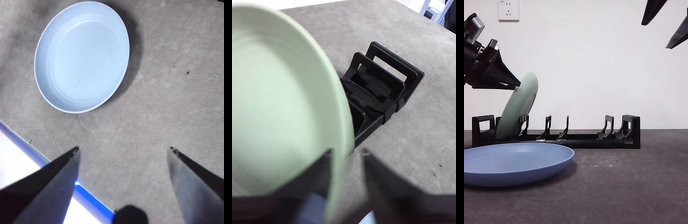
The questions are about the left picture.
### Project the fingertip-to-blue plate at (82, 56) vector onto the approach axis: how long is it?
About 0.290m

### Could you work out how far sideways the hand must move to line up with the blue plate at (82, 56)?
0.083m to the left

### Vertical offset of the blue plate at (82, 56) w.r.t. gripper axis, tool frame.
0.026m up

